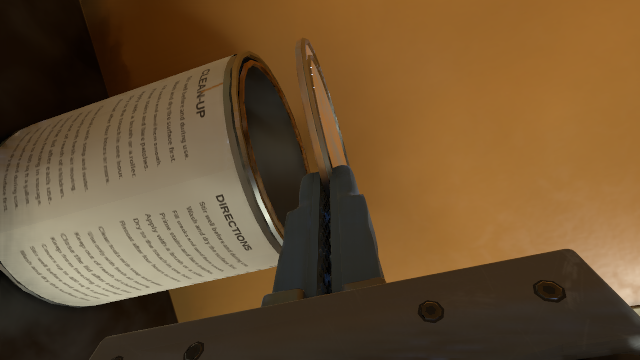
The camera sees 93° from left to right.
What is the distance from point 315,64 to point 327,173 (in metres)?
0.11

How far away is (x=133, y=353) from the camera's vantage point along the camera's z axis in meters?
0.07

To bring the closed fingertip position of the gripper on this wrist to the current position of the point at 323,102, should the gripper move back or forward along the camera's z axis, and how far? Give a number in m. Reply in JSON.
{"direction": "forward", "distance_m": 0.057}

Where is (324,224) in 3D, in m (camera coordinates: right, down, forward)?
(0.002, 0.018, 0.124)

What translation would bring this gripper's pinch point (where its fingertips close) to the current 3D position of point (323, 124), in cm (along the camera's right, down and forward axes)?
(-0.3, -3.5, 2.1)

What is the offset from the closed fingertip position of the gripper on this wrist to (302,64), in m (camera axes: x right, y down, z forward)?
(-0.014, -0.061, 0.000)

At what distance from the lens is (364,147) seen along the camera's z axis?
1.187 feet

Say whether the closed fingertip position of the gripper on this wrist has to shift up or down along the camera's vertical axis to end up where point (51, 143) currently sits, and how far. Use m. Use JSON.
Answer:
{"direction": "up", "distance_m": 0.027}

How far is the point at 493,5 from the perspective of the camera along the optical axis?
1.073 feet

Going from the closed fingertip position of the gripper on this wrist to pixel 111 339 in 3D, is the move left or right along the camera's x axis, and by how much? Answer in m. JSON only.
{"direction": "left", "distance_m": 0.058}

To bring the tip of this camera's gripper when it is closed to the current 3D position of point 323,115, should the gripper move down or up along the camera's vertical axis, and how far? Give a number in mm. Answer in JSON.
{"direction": "up", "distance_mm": 43}

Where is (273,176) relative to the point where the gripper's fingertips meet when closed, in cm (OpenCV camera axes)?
(-5.7, -0.7, 18.3)

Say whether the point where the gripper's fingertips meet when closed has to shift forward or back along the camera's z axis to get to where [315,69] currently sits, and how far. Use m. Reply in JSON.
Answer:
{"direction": "forward", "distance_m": 0.061}

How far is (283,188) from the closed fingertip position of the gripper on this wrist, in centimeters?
18.4

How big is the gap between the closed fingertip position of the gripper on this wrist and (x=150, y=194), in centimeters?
10.8

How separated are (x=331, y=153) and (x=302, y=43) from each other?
64 mm

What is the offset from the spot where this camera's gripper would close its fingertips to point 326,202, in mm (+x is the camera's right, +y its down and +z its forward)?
(-2, 7, -16)

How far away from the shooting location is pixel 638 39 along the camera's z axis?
311 mm

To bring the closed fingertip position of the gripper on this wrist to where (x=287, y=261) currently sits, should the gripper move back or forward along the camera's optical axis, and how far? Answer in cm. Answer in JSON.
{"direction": "back", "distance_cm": 5.4}

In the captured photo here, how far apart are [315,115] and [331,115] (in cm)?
11.5
